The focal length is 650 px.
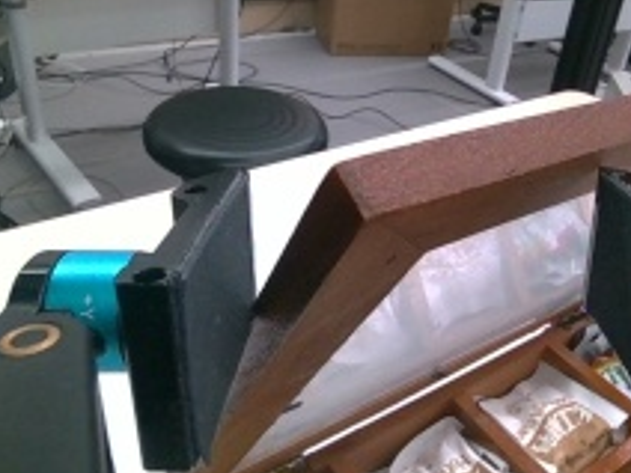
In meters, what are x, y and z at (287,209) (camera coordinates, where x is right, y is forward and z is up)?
(-0.020, 0.491, 0.020)

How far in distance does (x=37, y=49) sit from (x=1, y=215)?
45.1cm

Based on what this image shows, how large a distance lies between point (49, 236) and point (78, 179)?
4.173ft

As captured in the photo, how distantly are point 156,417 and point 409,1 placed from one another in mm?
2726

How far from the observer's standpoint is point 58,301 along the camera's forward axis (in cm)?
8.2

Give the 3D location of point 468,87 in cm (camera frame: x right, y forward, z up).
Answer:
(59.4, 244.2, 57.5)

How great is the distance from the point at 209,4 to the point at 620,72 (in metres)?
1.644

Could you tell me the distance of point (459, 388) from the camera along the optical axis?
0.916 ft

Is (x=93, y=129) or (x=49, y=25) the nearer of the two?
(x=49, y=25)

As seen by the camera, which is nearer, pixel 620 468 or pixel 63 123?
pixel 620 468

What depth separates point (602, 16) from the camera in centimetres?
138.6

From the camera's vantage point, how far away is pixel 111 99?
85.86 inches

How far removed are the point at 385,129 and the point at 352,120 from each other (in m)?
0.117

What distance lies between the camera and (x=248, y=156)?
103.7cm

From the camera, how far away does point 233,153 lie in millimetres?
1035

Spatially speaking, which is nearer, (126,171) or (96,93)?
(126,171)

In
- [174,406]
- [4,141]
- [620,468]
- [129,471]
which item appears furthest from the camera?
[4,141]

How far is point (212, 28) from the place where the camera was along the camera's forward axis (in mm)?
1999

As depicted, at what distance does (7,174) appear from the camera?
5.747ft

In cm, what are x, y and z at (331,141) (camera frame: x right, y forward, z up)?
(5.3, 199.5, 29.5)

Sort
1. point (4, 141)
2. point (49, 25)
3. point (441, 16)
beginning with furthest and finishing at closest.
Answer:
point (441, 16), point (4, 141), point (49, 25)

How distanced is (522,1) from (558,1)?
0.668 ft

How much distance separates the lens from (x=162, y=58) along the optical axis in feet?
8.287
